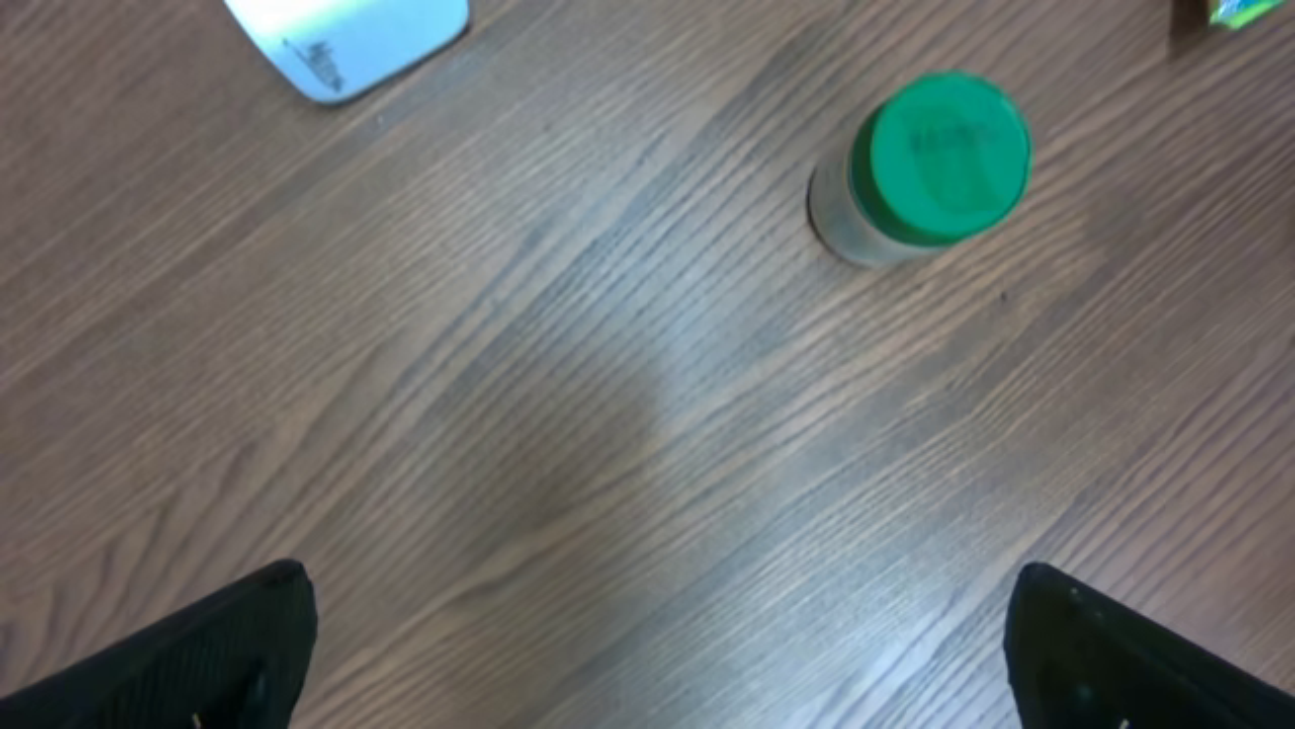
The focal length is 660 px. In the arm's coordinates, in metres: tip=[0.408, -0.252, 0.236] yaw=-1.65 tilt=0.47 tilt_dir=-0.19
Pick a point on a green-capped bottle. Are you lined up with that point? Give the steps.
Green-capped bottle: pixel (919, 183)
Spot straight below the gripper: (620, 438)
Gap right in the picture ~ 0.115 m
Gap up in the picture ~ 0.108 m
Picture right, in the arm's axes = (cos(yaw), sin(yaw)) = (cos(-1.65), sin(-1.65)) = (-0.079, -0.997)
Picture up, in the arm's axes = (-sin(yaw), cos(yaw)) = (0.997, -0.079)
Move = gap right * picture right + gap up * picture up = 0.115 * (-0.079, -0.997) + 0.108 * (0.997, -0.079) = (0.099, -0.123) m
New position = tip + move = (0.408, -0.252) + (0.099, -0.123) = (0.507, -0.375) m
Length of the move = sqrt(0.099**2 + (-0.123)**2) = 0.158 m
Lined up (within 0.02 m)? 0.158 >= 0.02, so no
